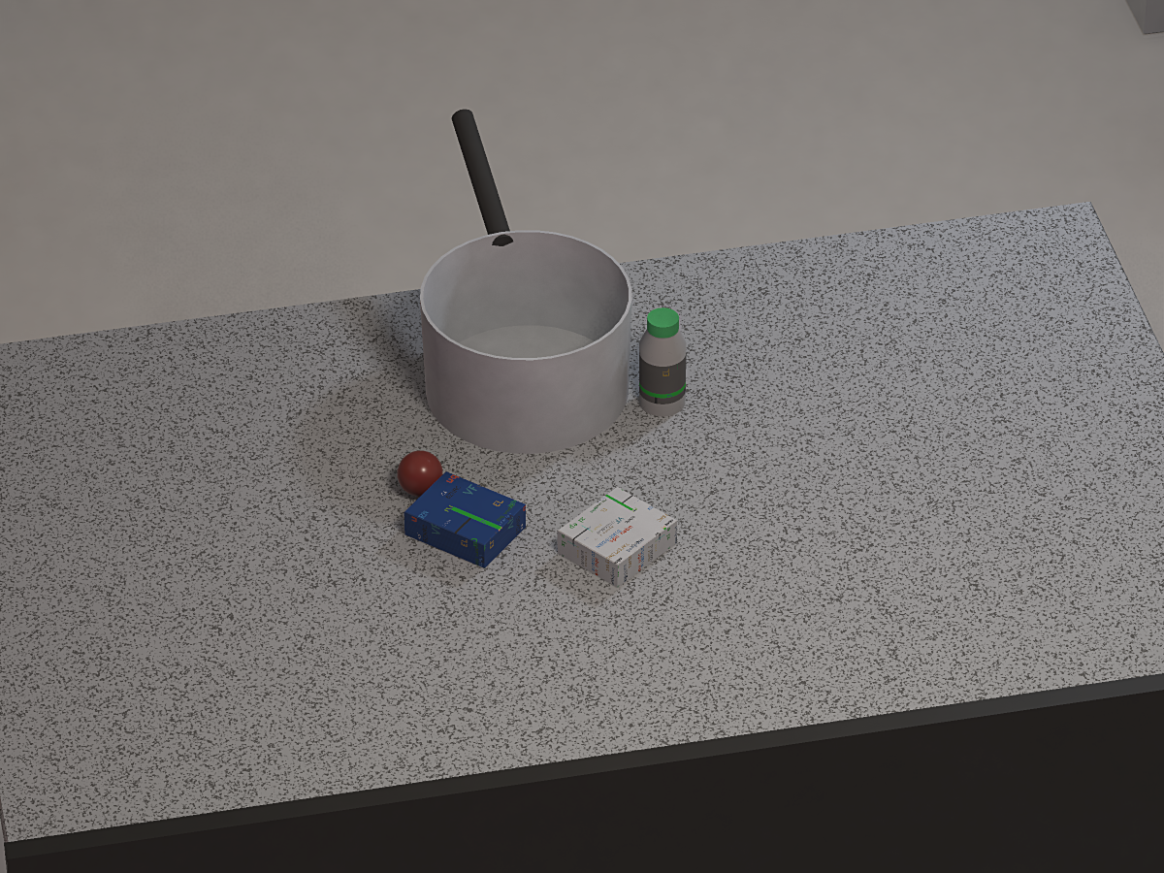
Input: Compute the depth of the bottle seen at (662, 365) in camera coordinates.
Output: 4.79m
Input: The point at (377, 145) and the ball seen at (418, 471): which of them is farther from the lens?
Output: The point at (377, 145)
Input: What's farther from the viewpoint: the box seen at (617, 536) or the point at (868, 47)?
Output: The point at (868, 47)
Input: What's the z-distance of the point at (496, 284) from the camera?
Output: 4.89m
